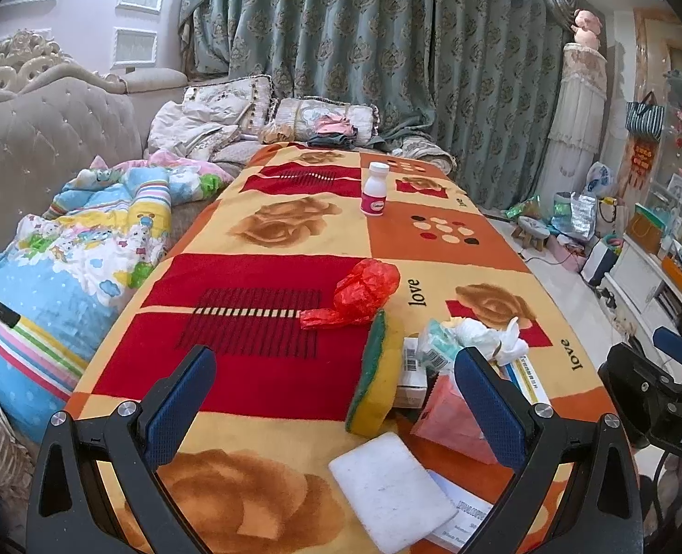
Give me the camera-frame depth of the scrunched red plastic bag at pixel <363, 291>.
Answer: Approximately 31.2 centimetres.
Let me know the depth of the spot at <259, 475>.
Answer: Approximately 18.0 centimetres.
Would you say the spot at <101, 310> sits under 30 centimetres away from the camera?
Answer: No.
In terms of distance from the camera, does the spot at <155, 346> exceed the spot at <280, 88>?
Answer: No.
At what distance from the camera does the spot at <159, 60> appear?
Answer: Approximately 127.3 centimetres.
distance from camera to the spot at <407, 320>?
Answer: Approximately 34.6 centimetres.
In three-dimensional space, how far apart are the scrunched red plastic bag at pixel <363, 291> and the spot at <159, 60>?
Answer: Approximately 225.0 centimetres.
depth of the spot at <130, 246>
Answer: Approximately 54.1 centimetres.
